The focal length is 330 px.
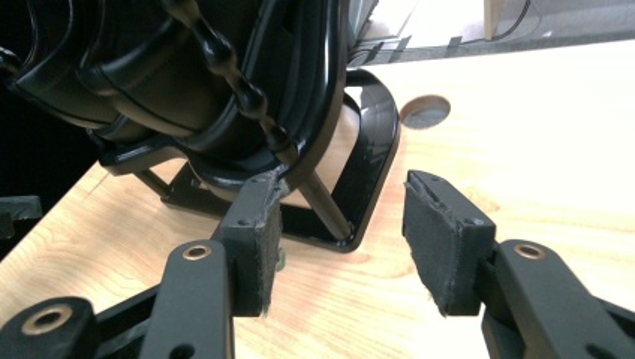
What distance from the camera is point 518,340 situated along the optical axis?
0.206ft

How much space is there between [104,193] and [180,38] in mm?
433

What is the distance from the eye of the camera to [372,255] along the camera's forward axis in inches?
9.93

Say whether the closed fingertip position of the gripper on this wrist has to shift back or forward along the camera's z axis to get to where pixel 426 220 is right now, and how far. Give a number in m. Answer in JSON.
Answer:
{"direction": "back", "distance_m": 0.025}

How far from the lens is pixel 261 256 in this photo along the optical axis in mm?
74

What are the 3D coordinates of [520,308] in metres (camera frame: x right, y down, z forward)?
(0.036, 0.023, 0.057)

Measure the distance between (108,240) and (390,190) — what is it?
14.12 inches

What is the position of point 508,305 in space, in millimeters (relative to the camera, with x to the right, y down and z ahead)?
(38, 25, 65)

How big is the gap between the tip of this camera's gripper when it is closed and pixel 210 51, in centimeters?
8.9

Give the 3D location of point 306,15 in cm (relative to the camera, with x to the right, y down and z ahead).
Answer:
(-0.7, -10.9, 21.6)

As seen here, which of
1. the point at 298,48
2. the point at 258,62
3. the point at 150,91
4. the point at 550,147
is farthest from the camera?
the point at 550,147

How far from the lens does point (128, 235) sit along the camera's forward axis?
400 mm

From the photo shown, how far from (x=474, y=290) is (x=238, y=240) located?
2.19 inches

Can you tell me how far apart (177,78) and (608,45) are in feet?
1.165

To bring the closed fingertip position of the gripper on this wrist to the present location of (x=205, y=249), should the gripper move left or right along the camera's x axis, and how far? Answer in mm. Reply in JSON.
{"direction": "left", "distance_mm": 33}

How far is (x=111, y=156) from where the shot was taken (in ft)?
0.982

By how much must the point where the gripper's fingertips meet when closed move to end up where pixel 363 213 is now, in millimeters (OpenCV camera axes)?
(29, 21, 154)

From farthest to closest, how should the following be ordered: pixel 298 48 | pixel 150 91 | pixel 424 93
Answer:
pixel 424 93 > pixel 298 48 > pixel 150 91

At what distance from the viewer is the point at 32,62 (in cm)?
24.9

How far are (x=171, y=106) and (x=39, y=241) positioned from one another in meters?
0.473

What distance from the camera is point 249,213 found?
0.078 metres

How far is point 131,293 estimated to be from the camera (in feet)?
1.095

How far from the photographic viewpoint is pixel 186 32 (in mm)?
157

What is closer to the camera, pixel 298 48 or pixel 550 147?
pixel 298 48

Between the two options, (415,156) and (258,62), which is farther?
(415,156)

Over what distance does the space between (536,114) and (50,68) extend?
0.370 m
